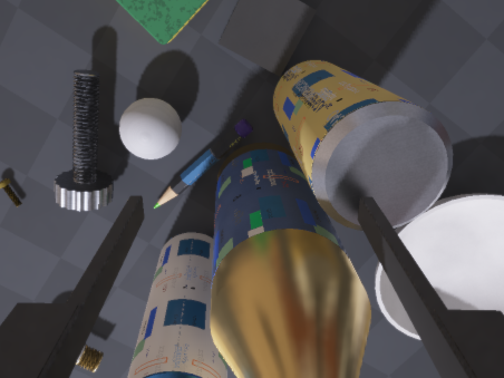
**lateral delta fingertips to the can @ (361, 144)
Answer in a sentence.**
With respect to the gripper tips, the lateral displacement of the can @ (361, 144) is 3.9 centimetres to the right.

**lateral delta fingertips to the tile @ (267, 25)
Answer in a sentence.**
With respect to the gripper tips, the lateral displacement of the tile @ (267, 25) is 1.1 centimetres to the right.

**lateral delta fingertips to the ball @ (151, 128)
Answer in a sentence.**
With respect to the gripper tips, the lateral displacement of the ball @ (151, 128) is 5.8 centimetres to the left.

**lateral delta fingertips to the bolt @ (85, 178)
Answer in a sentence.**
With respect to the gripper tips, the lateral displacement of the bolt @ (85, 178) is 10.8 centimetres to the left.

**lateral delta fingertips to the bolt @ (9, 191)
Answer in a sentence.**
With respect to the gripper tips, the lateral displacement of the bolt @ (9, 191) is 17.3 centimetres to the left.

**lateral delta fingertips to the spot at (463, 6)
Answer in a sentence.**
With respect to the gripper tips, the lateral displacement of the spot at (463, 6) is 13.6 centimetres to the right.

